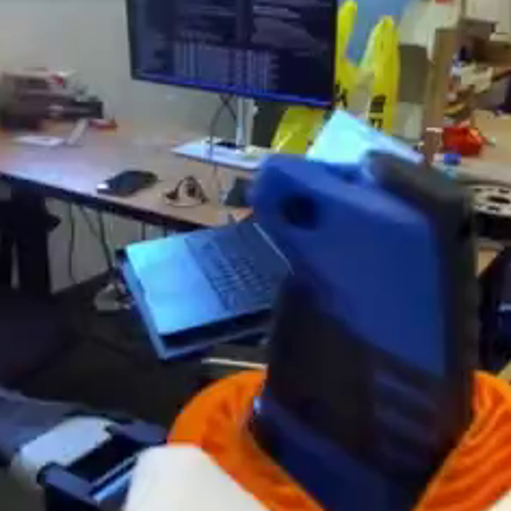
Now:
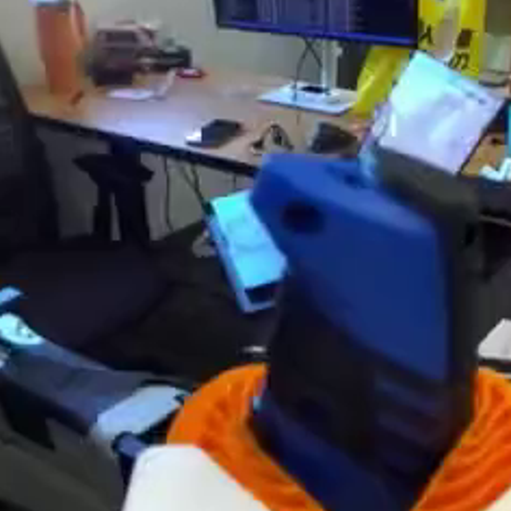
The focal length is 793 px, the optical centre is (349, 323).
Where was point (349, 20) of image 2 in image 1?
[267, 79]
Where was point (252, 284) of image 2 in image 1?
[169, 330]
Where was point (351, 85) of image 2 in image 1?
[266, 143]
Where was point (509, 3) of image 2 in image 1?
[420, 74]
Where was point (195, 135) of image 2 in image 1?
[107, 183]
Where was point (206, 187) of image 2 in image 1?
[114, 238]
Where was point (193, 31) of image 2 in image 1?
[106, 82]
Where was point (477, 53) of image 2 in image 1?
[389, 118]
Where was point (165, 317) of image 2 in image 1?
[64, 370]
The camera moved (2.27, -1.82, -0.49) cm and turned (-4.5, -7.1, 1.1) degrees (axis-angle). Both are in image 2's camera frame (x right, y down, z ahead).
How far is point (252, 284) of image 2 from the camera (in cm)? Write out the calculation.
Same point in image 1: (169, 330)
Lens distortion: small
With the camera's turn undone = (169, 330) rotated by (4.5, 7.1, -1.1) degrees = (269, 271)
Parallax in x = 269 − 252 = 17 px
Pixels from centre = 269 − 349 = -80 px
Depth = (focal length × move right − pixels from centre × move ahead) ÷ parallax = (793 × 2.27 − (-80) × (-0.49)) ÷ 17 = (1800.11 − 39.2) ÷ 17 = 1760.91 ÷ 17 = 103.6 cm
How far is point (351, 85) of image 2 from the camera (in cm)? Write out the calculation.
Same point in image 1: (266, 143)
Lens distortion: small
With the camera's turn undone = (266, 143) rotated by (4.5, 7.1, -1.1) degrees = (360, 78)
Parallax in x = 360 − 351 = 9 px, too small to triangulate
Depth by eye ≈ 217.4 cm
